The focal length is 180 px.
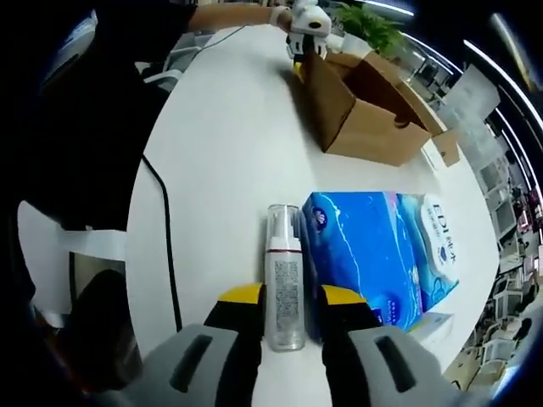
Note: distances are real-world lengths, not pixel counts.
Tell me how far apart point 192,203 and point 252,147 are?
9.9cm

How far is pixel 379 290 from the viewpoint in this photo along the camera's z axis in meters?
0.106

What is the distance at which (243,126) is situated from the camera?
22.1cm

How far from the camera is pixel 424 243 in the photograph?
0.437 ft

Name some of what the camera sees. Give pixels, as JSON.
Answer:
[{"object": "clear pump bottle", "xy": [284, 284]}]

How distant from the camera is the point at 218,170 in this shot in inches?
7.26

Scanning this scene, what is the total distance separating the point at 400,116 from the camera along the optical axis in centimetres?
23.8

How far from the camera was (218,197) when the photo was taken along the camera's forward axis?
6.76 inches

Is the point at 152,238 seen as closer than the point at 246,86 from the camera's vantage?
Yes

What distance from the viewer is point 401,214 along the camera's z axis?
0.468ft

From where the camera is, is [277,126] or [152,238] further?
[277,126]

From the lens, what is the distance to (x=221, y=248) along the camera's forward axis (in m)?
0.152

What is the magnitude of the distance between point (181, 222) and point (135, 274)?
0.074 meters

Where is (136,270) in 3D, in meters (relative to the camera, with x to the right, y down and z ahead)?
(-0.140, 0.060, 0.120)

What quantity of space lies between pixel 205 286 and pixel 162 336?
72 millimetres

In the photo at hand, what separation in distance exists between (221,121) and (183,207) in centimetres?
13.3

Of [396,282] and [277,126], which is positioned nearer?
[396,282]

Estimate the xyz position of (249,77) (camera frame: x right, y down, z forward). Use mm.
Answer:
(-68, -264, 289)
